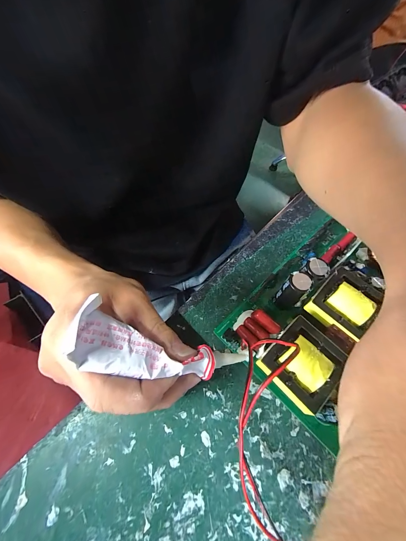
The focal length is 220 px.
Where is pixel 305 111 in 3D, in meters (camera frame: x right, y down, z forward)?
(0.096, -0.149, 0.210)

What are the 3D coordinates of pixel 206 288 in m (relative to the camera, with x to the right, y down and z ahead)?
(0.003, 0.016, 0.209)

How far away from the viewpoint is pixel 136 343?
0.126 metres

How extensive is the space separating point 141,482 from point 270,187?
4.489 ft

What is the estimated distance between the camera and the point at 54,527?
0.133 meters

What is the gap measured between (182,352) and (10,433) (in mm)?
680

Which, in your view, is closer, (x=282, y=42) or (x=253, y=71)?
(x=282, y=42)

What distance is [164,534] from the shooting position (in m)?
0.131

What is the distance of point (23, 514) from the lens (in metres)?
0.135

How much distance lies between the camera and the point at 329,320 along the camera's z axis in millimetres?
166

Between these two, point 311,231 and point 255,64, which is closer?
point 255,64

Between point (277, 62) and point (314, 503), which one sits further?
point (277, 62)

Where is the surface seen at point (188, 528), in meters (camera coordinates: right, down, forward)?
(-0.009, 0.153, 0.133)

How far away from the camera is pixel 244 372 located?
174mm

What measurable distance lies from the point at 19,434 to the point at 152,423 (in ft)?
2.011

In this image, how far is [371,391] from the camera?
6.1 cm

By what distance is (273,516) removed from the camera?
135 millimetres

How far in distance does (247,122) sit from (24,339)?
77.6 centimetres

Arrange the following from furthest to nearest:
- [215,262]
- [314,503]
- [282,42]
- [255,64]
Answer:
[215,262], [255,64], [282,42], [314,503]

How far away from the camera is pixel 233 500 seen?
139mm

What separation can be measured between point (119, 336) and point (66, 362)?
0.032 meters

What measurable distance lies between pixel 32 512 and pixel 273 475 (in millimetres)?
149

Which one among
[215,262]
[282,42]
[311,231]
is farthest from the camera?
[215,262]
